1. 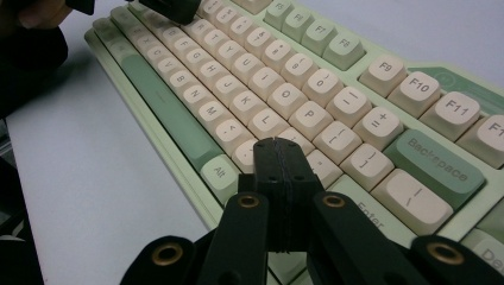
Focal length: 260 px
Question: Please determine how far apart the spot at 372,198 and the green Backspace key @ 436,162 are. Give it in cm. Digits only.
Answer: 3.1

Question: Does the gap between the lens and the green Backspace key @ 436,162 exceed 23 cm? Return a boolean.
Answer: False

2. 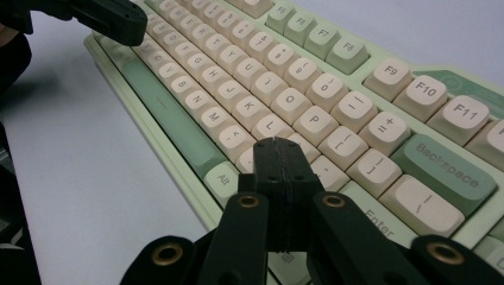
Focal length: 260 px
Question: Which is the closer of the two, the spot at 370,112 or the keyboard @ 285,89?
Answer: spot at 370,112

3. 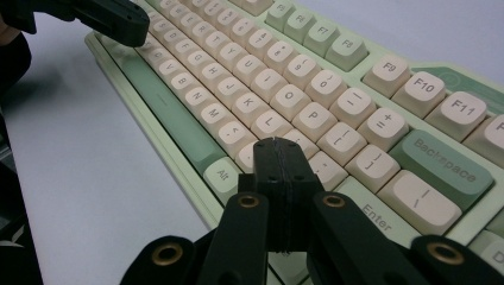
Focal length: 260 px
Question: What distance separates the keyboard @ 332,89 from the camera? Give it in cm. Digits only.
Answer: 13.8

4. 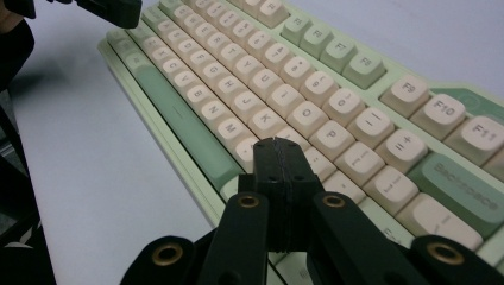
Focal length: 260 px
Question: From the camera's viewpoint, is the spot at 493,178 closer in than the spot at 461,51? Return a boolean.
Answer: True

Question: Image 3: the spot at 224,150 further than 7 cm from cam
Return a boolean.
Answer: True

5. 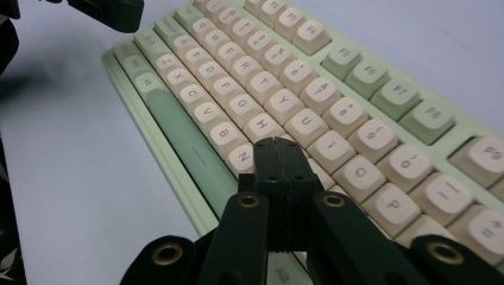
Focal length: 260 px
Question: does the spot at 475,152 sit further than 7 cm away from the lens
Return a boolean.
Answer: True

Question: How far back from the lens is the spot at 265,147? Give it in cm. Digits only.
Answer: 9.6

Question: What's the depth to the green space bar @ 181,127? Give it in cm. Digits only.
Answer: 15.0

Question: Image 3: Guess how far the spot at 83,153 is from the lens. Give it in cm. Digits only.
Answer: 19.1

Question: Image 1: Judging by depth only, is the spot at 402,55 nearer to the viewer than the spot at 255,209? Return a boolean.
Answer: False

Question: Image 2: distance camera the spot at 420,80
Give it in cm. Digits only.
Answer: 12.6

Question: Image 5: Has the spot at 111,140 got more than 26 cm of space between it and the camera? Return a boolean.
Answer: False

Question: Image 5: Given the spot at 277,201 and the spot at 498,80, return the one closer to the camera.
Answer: spot at 277,201

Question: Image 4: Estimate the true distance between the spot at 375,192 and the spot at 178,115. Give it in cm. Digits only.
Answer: 12.0

